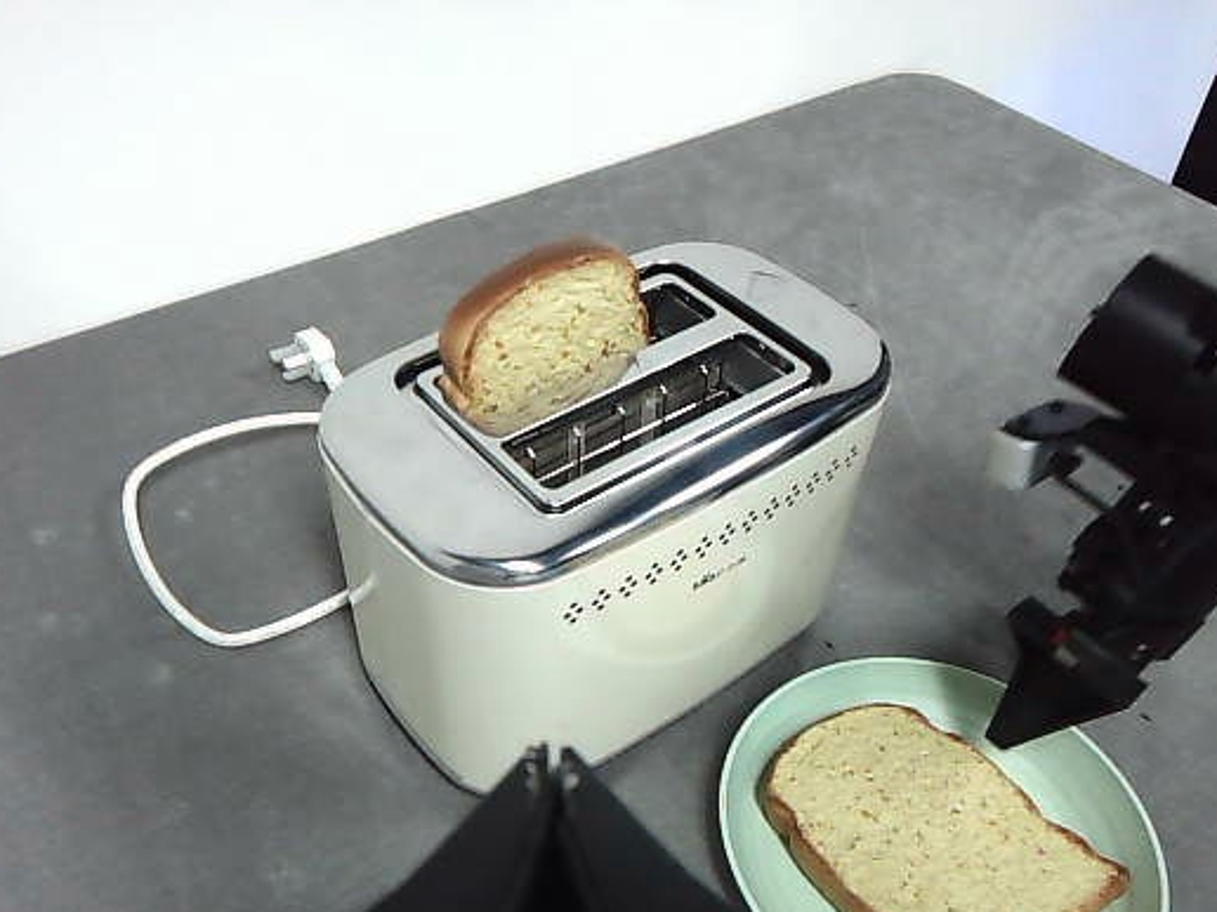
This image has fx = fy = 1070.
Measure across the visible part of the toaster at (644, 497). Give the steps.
Actual size ≈ 25.7 cm
Endpoints: (353, 610), (881, 406)
Size in the image = √((881 - 353)² + (610 - 406)²) = 566 px
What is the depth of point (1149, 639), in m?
0.46
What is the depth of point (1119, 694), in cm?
46.6
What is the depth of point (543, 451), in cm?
44.4
